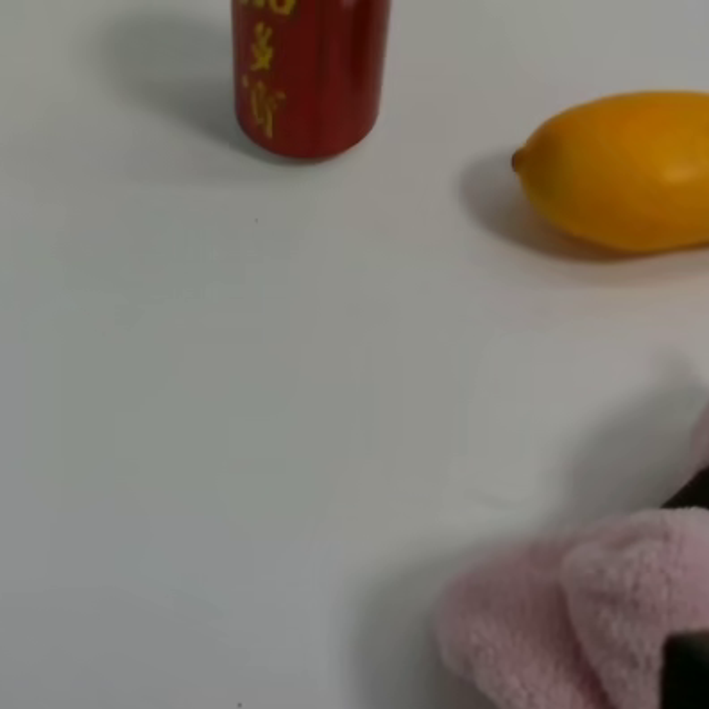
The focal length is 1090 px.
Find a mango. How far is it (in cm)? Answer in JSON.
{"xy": [636, 170], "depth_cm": 38.5}
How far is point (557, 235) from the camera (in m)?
0.440
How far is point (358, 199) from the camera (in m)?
0.463
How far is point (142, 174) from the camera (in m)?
0.479
